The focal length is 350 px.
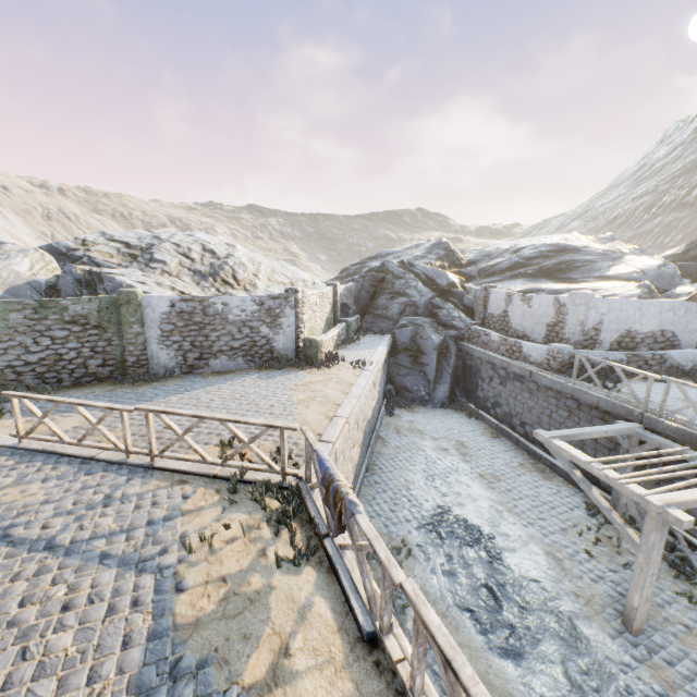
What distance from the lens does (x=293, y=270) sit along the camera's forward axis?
97.2ft

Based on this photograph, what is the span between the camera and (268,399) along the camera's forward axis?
35.9 feet

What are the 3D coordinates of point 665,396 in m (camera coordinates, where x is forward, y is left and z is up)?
(9.65, -8.79, -1.34)

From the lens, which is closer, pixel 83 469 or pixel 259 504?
pixel 259 504

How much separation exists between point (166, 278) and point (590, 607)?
19.7 metres

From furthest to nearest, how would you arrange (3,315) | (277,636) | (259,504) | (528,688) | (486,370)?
(486,370) > (3,315) > (528,688) > (259,504) > (277,636)

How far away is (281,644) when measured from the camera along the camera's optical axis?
3.81 meters

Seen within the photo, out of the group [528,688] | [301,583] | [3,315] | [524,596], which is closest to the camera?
[301,583]

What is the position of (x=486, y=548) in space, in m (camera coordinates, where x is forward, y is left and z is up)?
(9.39, -3.71, -5.38)

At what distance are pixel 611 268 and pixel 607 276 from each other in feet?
5.68

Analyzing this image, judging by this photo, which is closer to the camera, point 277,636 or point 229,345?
point 277,636

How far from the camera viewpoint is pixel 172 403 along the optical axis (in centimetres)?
1049

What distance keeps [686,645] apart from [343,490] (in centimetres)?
838

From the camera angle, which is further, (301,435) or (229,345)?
(229,345)

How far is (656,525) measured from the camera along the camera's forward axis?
6.63 metres

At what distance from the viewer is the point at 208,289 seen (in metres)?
18.8

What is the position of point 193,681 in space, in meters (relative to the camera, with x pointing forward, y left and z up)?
(3.46, 1.54, -3.30)

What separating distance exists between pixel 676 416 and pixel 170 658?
484 inches

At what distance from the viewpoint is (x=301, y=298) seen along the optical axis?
47.8 feet

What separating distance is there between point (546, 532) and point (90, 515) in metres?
11.1

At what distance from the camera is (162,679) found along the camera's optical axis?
11.4 feet

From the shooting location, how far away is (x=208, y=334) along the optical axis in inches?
528

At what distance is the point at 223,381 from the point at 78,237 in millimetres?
14765
